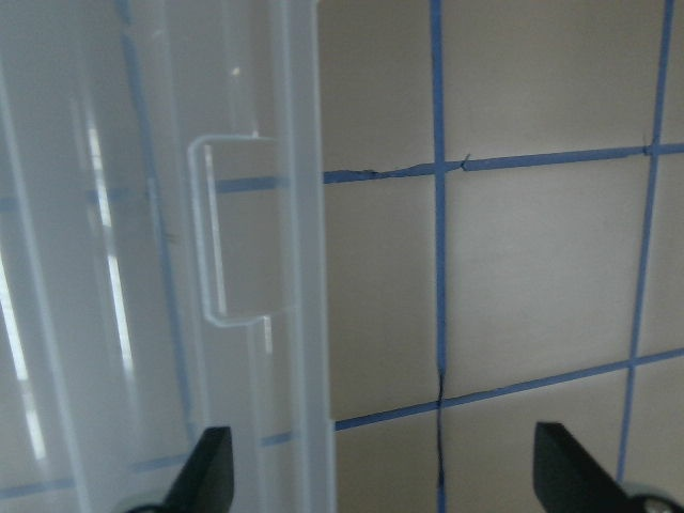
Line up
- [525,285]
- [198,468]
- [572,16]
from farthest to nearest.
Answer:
1. [525,285]
2. [572,16]
3. [198,468]

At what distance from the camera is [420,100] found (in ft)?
1.371

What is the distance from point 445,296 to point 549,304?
0.395ft

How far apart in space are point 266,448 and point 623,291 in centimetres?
40.4

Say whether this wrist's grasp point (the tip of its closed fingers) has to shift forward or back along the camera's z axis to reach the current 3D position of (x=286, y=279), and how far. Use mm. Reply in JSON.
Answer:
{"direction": "forward", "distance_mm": 267}

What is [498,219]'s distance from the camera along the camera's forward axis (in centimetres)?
46.7

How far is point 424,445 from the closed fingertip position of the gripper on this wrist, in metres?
0.384

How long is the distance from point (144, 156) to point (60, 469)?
275mm

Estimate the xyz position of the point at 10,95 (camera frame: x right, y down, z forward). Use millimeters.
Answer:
(-234, -109, 340)

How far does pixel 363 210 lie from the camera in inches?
16.90

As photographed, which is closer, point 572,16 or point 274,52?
point 274,52

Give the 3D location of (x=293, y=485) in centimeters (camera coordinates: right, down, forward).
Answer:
(-5.4, 22.7, 48.2)

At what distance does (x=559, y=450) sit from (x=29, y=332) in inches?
15.55

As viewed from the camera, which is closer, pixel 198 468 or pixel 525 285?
pixel 198 468

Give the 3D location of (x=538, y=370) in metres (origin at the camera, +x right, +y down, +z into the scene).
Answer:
(0.202, 0.125, 0.526)

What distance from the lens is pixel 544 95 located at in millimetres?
446

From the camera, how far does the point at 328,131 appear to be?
40.5 cm

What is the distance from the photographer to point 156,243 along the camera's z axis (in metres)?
0.390

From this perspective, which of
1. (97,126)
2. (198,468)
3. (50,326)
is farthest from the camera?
(50,326)

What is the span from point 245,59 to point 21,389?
0.314 m

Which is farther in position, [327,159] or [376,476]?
[376,476]

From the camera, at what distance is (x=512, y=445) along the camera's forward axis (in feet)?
1.781

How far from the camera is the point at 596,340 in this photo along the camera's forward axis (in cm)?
53.7

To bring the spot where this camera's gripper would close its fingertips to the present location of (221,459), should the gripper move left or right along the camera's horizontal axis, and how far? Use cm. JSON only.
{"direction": "left", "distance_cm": 4.5}

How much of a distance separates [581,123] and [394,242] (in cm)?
21.1

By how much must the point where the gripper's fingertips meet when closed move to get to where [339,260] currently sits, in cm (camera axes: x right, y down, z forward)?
(-1.9, -5.4, 27.5)

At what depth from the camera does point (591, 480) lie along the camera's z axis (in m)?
0.113
